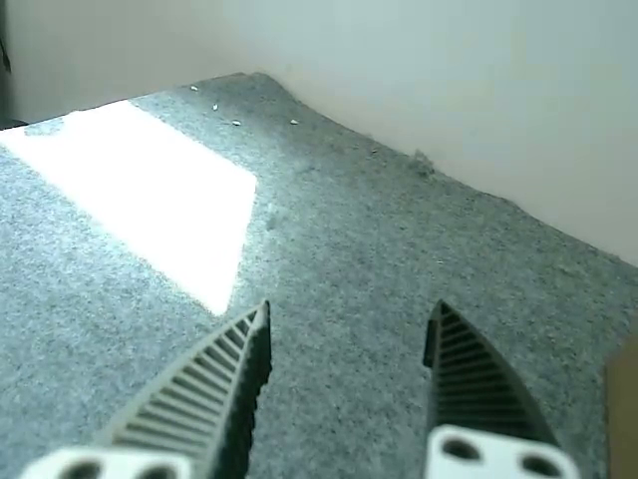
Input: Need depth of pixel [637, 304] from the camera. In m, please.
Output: The camera is 0.329 m from pixel [637, 304].
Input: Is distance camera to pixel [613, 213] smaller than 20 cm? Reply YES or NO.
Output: NO
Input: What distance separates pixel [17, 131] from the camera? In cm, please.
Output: I'd estimate 35.4 cm.
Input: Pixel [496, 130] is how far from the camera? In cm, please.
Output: I'd say 39.0 cm.
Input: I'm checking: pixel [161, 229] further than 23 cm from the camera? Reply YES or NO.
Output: YES
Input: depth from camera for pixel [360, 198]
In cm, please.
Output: Approximately 36.6 cm.
